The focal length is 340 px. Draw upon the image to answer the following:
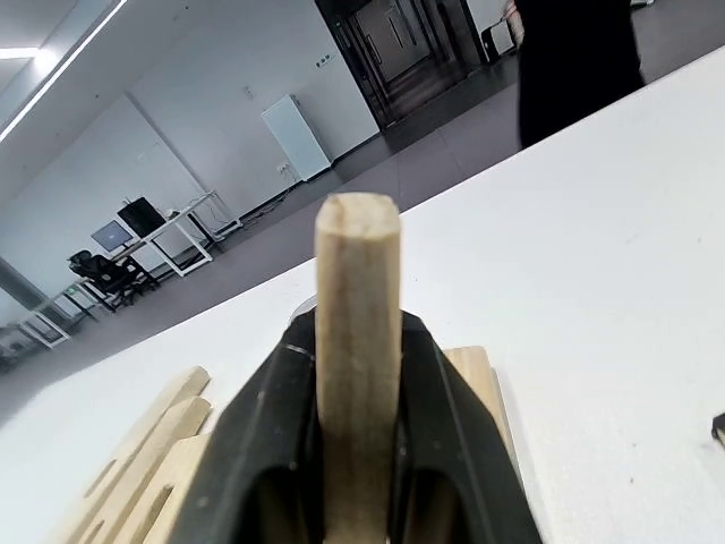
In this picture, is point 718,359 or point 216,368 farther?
point 216,368

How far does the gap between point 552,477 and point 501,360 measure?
0.201 ft

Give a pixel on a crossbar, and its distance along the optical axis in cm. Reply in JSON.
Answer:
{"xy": [357, 260], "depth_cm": 5.4}

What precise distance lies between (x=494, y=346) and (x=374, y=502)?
0.143 metres

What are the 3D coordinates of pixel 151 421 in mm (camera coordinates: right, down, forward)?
(-168, 104, 276)

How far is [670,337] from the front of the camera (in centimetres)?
14.3

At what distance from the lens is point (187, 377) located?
30.1 centimetres

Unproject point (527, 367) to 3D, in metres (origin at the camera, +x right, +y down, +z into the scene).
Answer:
(0.081, 0.037, 0.167)

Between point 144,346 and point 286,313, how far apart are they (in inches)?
12.79

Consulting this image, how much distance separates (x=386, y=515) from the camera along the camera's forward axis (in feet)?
0.206

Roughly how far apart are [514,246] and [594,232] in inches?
1.85

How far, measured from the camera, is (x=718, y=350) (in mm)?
129

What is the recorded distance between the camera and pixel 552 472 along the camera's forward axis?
0.127m

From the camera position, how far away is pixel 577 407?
141mm

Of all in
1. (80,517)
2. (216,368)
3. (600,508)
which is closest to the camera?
(600,508)

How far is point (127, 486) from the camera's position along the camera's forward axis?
22.4cm

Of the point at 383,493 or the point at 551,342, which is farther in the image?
the point at 551,342

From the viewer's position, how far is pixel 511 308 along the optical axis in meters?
0.202
